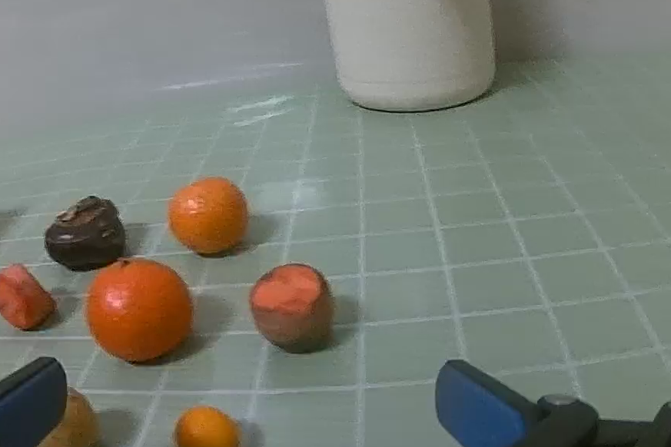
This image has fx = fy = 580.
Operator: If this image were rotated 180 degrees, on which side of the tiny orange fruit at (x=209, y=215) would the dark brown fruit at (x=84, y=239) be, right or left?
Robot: right
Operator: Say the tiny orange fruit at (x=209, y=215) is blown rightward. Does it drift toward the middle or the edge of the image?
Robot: the middle
